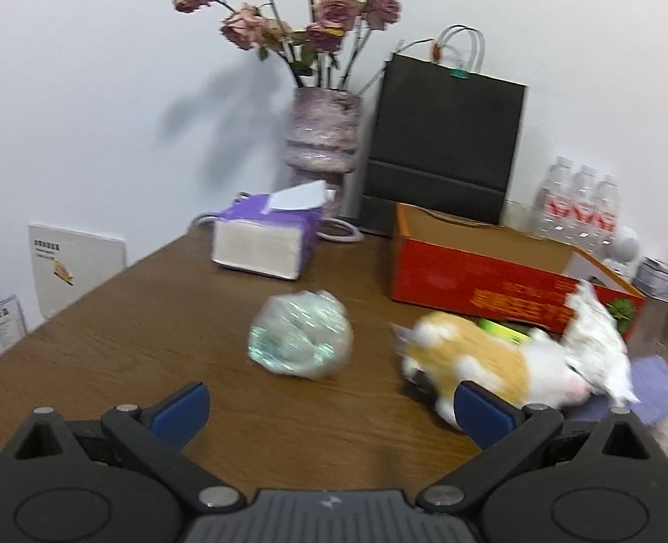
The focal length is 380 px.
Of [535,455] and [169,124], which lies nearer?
[535,455]

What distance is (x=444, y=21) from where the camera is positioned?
642mm

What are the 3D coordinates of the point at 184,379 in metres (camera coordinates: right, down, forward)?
(-0.104, 0.074, 0.244)

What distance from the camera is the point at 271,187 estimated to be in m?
0.808

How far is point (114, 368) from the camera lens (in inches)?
9.32

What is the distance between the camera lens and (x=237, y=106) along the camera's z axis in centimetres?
76.4

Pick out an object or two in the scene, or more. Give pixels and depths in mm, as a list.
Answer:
- open red cardboard box (478,284): 394 mm
- black paper bag (442,130): 623 mm
- purple tissue box (265,240): 412 mm
- crumpled shiny plastic wad (301,338): 253 mm
- yellow-and-white plush toy (483,364): 215 mm
- crumpled white tissue (596,343): 231 mm

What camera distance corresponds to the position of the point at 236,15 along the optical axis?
1.561 feet

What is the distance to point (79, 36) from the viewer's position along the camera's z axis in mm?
734

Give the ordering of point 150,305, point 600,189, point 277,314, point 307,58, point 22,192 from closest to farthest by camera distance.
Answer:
point 277,314
point 150,305
point 307,58
point 600,189
point 22,192

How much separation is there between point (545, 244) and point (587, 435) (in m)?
0.594

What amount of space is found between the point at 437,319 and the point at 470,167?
0.453 m

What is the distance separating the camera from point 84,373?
22.4 centimetres

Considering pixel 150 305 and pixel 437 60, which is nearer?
pixel 150 305

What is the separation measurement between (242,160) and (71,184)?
54.2 cm

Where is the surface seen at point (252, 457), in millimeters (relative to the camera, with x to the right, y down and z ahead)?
(-45, 103, 192)

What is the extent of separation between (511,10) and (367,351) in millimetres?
766

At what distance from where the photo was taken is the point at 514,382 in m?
0.212
